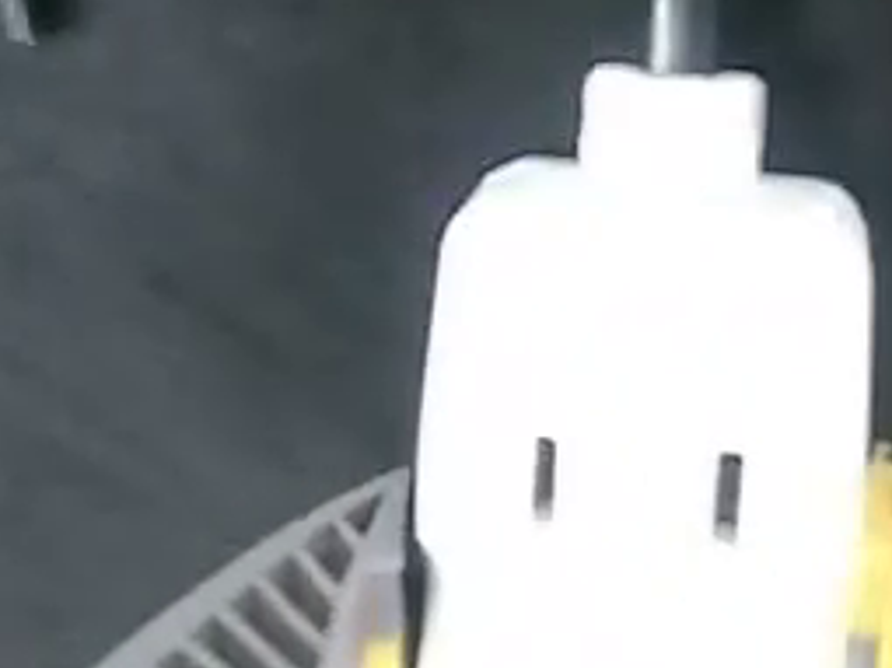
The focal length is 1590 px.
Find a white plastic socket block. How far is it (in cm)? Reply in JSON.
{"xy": [652, 306], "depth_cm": 10.1}
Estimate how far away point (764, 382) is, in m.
0.100
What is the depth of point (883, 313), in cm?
11.4
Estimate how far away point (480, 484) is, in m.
0.104
